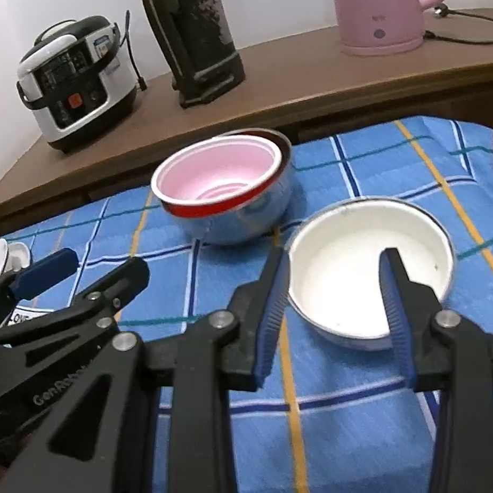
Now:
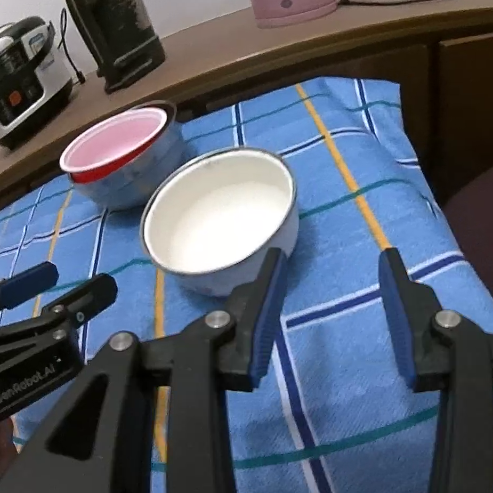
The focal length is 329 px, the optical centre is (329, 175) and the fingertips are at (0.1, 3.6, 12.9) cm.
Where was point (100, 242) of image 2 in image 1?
[195, 278]
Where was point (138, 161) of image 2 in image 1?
[256, 200]
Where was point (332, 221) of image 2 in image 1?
[462, 273]
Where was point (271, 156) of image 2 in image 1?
[418, 211]
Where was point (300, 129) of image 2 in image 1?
[414, 173]
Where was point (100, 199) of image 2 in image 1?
[198, 231]
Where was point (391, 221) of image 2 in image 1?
out of view
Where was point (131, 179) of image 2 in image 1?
[241, 217]
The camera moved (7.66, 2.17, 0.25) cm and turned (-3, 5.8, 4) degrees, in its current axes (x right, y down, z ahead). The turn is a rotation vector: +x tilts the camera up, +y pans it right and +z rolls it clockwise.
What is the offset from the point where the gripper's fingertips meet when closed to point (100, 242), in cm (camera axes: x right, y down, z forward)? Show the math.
Same point in image 1: (195, 278)
Lens distortion: too large to triangulate
Depth by eye ≈ 24.9 cm
Right of the camera ≈ -21.4 cm
Down from the camera ≈ 6.3 cm
From the fingertips = (right, down, depth) - fingertips = (-21.4, 6.3, 24.9) - (0.1, 3.6, 12.9) = (-21.5, 2.7, 12.0) cm
Is that point where the fingertips would close? no
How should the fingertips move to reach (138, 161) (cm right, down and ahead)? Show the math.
Same point in image 1: (256, 200)
Lens distortion: too large to triangulate
Depth by eye ≈ 22.9 cm
Right of the camera ≈ -15.1 cm
Down from the camera ≈ -1.1 cm
From the fingertips = (right, down, depth) - fingertips = (-15.1, -1.1, 22.9) - (0.1, 3.6, 12.9) = (-15.2, -4.7, 10.0) cm
Is that point where the fingertips would close? no
